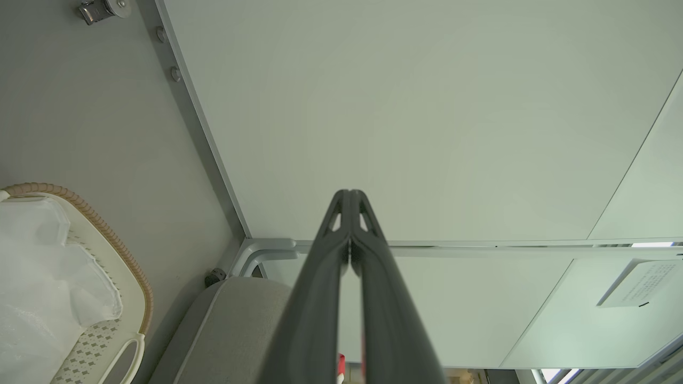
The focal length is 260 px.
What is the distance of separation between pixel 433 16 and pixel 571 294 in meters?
1.049

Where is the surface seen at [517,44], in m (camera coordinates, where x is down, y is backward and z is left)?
(-0.282, -0.509, -0.354)

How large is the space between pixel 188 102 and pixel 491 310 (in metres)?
1.284

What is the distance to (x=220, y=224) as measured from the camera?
0.855m

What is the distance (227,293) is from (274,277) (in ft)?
1.050

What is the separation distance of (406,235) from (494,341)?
75.7cm

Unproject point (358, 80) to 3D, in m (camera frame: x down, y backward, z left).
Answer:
(-0.235, -0.587, -0.039)

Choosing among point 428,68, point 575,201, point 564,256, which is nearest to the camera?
point 428,68

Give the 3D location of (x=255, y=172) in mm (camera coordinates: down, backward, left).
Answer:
(-33, -747, 249)

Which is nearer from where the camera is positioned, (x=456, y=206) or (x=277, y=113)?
(x=277, y=113)

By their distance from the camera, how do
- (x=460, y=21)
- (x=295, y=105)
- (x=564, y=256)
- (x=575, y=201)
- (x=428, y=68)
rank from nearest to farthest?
1. (x=460, y=21)
2. (x=428, y=68)
3. (x=295, y=105)
4. (x=575, y=201)
5. (x=564, y=256)

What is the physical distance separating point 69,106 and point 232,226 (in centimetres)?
59.1

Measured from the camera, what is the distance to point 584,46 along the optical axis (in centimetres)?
49.7

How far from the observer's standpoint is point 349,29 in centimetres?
53.2

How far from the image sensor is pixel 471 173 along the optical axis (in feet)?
2.272

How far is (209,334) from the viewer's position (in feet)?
1.959

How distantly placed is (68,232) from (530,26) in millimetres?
835

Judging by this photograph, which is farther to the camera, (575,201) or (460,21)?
(575,201)

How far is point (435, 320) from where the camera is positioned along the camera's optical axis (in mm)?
1076

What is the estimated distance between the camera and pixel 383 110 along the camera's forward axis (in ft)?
2.039

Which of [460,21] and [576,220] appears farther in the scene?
[576,220]

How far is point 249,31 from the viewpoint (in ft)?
1.790

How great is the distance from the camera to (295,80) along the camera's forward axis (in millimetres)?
598
